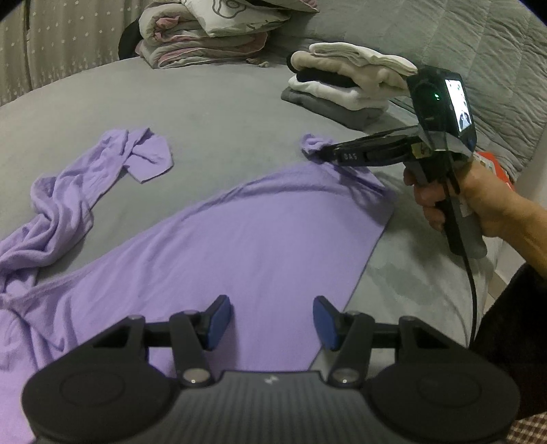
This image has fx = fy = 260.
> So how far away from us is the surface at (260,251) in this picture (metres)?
The depth is 0.198 m.
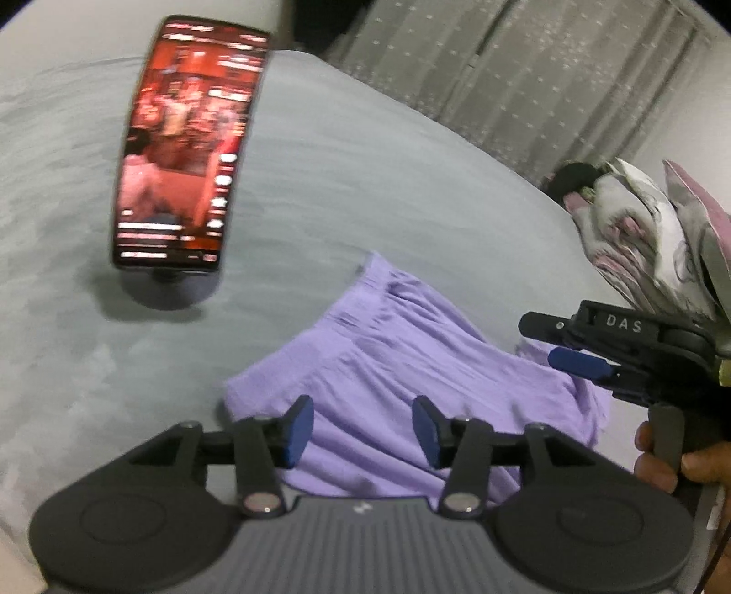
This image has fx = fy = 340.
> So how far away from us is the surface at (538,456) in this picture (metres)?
The depth is 0.074 m.
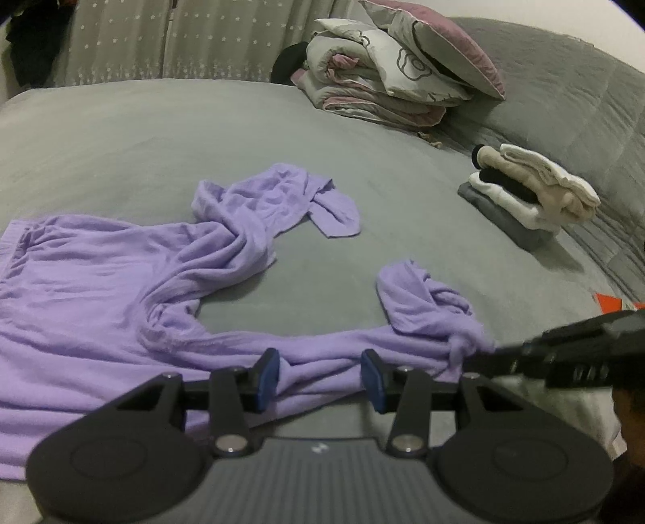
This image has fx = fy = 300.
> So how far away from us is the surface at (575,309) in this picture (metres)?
The depth is 0.337 m.
